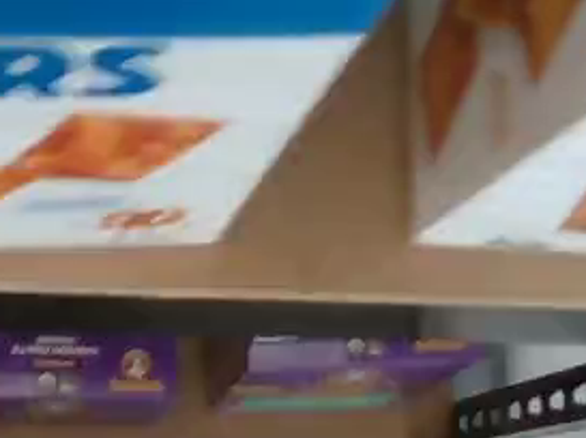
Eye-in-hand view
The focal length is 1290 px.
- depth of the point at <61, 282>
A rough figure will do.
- About 29 cm
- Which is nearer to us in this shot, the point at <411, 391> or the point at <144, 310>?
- The point at <144, 310>
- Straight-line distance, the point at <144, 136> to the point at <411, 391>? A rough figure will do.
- About 69 cm
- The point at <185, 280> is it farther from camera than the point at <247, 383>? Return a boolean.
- False
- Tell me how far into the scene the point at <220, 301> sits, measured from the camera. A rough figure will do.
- About 30 cm
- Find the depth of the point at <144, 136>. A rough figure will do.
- About 21 cm
